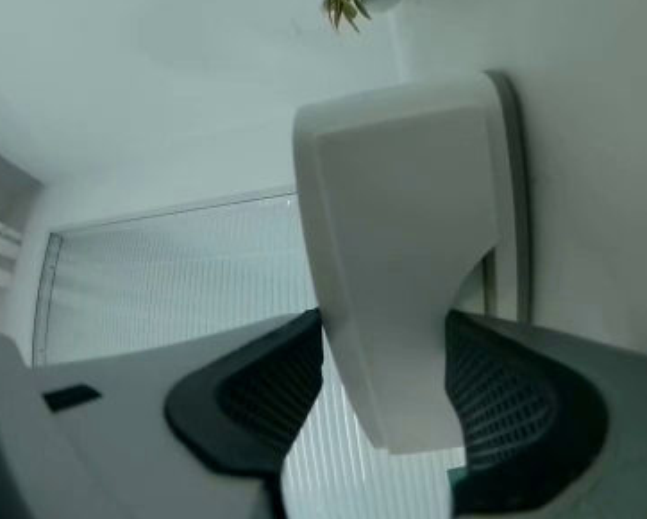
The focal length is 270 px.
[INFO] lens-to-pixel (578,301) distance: 0.068 m
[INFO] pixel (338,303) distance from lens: 0.107 m
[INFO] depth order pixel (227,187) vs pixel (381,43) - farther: pixel (227,187)
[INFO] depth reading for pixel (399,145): 0.079 m
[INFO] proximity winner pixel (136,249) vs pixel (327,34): pixel (327,34)
